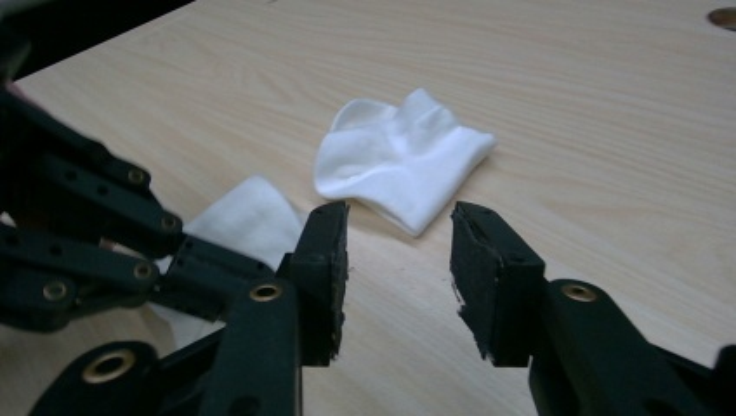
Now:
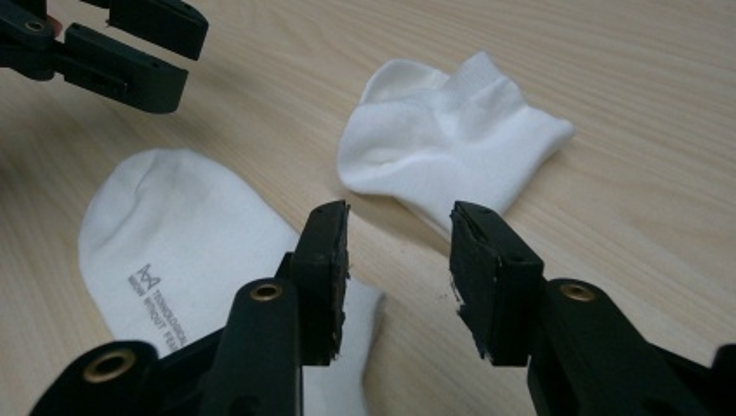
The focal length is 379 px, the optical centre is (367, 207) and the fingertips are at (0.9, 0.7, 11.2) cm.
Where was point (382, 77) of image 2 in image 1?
[346, 112]
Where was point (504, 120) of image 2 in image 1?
[442, 138]
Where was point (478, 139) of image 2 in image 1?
[422, 153]
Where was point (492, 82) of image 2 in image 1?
[430, 109]
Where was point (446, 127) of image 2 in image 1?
[398, 146]
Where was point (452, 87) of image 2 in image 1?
[400, 116]
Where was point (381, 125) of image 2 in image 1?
[347, 147]
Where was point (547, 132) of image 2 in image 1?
[474, 143]
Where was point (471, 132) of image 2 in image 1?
[417, 148]
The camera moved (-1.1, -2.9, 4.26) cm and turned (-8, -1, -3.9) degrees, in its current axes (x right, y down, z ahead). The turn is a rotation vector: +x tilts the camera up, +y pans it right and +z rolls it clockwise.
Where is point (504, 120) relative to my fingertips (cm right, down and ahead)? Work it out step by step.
In image 1: (442, 138)
Lens distortion: small
Without the rotation = (442, 138) rotated by (8, 1, 3.9) degrees = (458, 87)
Parallax in x = 458 - 504 = -46 px
Pixels from centre = 458 - 367 = 91 px
Depth = (focal length × move right - pixels from centre × move ahead) / parallax = (379 × (-1.1) - 91 × 4.26) / (-46) = (-416.9 - 387.66) / (-46) = -804.56 / (-46) = 17.5 cm
Right of the camera = (x - centre x) × depth / focal length = (504 - 367) × 17.5 / 379 = 6.3 cm
Down from the camera = (y - centre y) × depth / focal length = (120 - 207) × 17.5 / 379 = -4.0 cm
From the fingertips = (right, down, depth) - fingertips = (6.3, -4.0, 17.5) - (0.9, 0.7, 11.2) = (5.4, -4.7, 6.3) cm
If I closed now, would that point be between the fingertips? no
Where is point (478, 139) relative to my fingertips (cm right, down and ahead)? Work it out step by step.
In image 1: (422, 153)
Lens distortion: small
Without the rotation = (422, 153) rotated by (8, 1, 3.9) degrees = (436, 102)
Parallax in x = 436 - 478 = -42 px
Pixels from centre = 436 - 367 = 69 px
Depth = (focal length × move right - pixels from centre × move ahead) / parallax = (379 × (-1.1) - 69 × 4.26) / (-42) = (-416.9 - 293.94) / (-42) = -710.84 / (-42) = 16.9 cm
Right of the camera = (x - centre x) × depth / focal length = (478 - 367) × 16.9 / 379 = 4.9 cm
Down from the camera = (y - centre y) × depth / focal length = (139 - 207) × 16.9 / 379 = -3.0 cm
From the fingertips = (right, down, depth) - fingertips = (4.9, -3.0, 16.9) - (0.9, 0.7, 11.2) = (4.0, -3.7, 5.7) cm
If I closed now, would that point be between the fingertips? no
